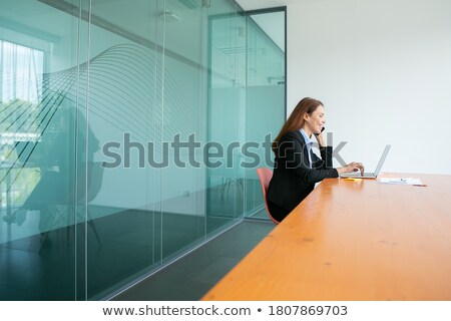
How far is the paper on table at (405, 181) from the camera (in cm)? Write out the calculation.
Endpoints: (377, 180), (426, 184)
True size ≈ 36.9 cm
Size in pixels = sqrt((426 - 377)^2 + (184 - 180)^2) = 49 px
Focal length ≈ 350 px
Depth = focal length * true size / size in pixels = 350 * 36.9 / 49 = 263.6 cm
